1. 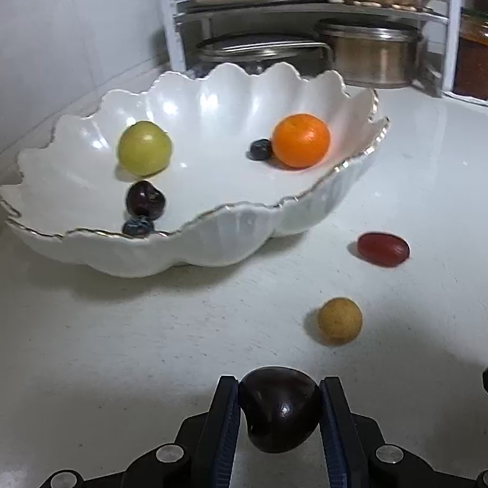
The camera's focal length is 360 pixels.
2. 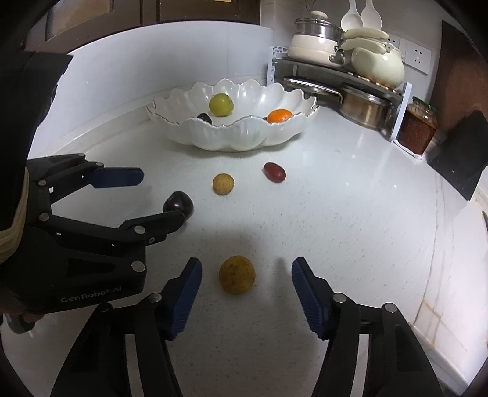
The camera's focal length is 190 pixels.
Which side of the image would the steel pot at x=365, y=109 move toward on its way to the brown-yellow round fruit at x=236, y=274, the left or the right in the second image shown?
left
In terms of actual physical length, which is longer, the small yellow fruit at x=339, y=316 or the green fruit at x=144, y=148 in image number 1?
the green fruit
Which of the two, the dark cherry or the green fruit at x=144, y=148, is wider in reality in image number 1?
the green fruit
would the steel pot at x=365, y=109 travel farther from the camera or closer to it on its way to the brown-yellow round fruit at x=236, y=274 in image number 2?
closer
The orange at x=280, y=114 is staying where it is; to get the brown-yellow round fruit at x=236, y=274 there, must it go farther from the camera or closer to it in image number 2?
farther
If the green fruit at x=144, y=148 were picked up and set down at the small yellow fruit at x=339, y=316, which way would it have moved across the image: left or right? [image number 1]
right
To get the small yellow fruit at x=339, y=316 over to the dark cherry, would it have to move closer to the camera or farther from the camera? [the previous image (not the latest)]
closer
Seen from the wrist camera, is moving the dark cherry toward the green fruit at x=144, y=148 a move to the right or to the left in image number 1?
left
